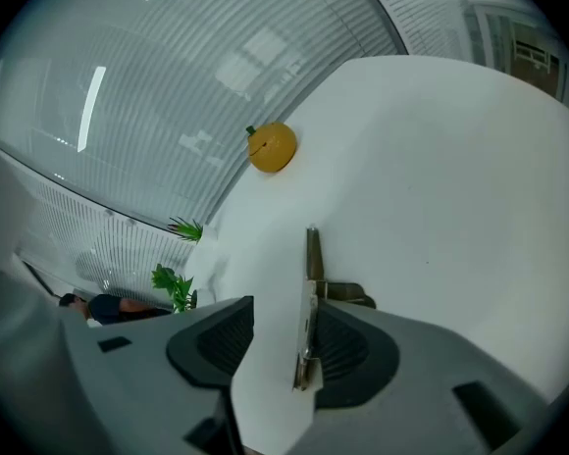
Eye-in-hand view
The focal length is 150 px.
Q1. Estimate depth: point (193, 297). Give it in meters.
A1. I'd say 0.250m.

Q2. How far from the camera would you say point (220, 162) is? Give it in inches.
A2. About 15.3in.

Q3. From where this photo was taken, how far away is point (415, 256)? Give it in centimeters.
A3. 8.5cm or so.

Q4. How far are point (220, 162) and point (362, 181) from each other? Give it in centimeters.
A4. Roughly 39.3cm.

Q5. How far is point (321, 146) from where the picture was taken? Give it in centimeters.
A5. The depth is 19.7cm.

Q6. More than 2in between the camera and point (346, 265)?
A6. yes

